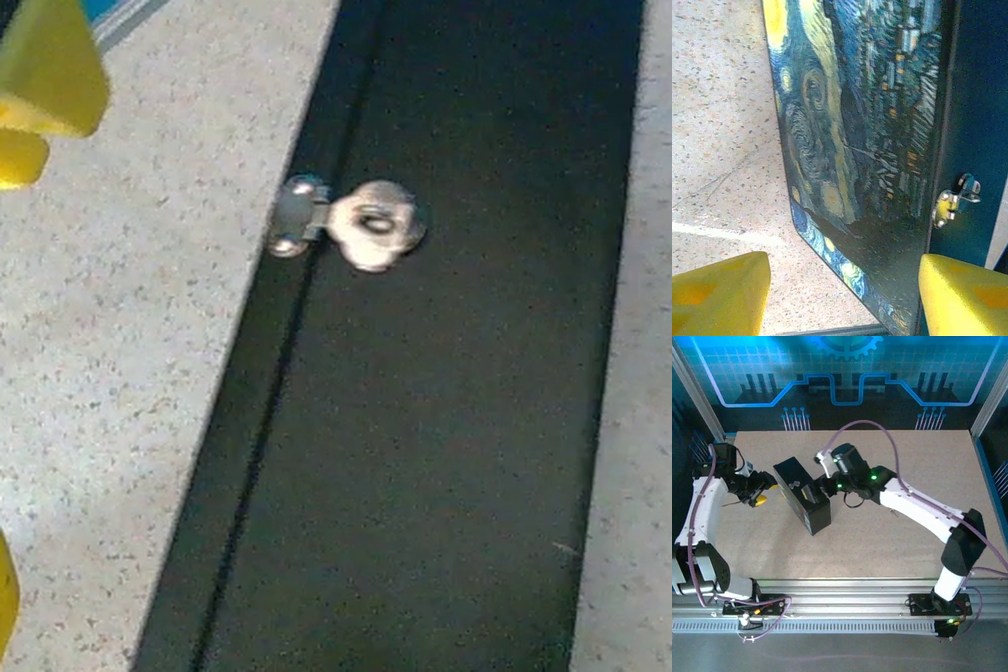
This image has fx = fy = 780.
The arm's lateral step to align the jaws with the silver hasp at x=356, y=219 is 0.4 inches to the left.
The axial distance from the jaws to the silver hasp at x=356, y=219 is 4.2 inches.
